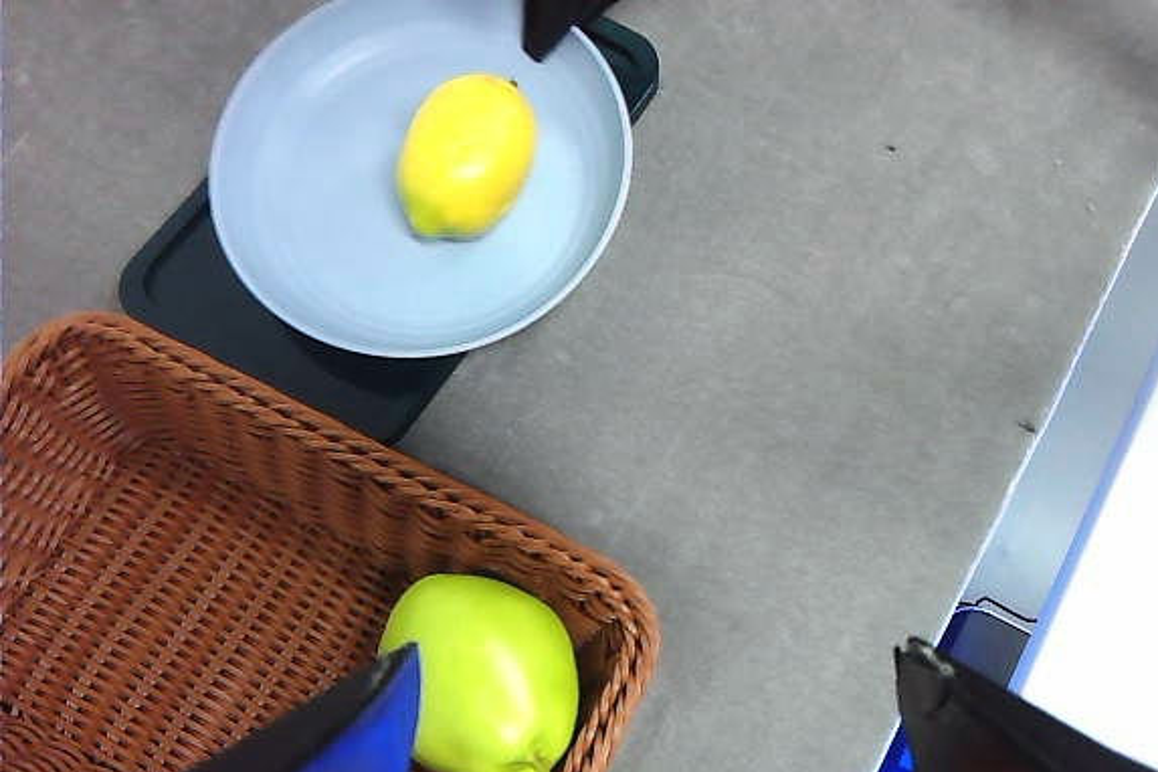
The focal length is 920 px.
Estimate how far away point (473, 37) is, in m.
0.485
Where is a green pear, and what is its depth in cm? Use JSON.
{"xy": [496, 655], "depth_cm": 31.8}
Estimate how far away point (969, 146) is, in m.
0.479
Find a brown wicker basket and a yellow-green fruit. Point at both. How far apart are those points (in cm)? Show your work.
Brown wicker basket: pixel (213, 546), depth ≈ 40.7 cm
Yellow-green fruit: pixel (473, 132), depth ≈ 41.3 cm
Difference in the image plane ≈ 21.8 cm
Depth difference = 41.3 - 40.7 = 0.6 cm
Straight-line distance = √(difference in the image plane² + depth difference²) = √(21.8² + 0.6²) = 21.8 cm
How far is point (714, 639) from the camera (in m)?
0.404
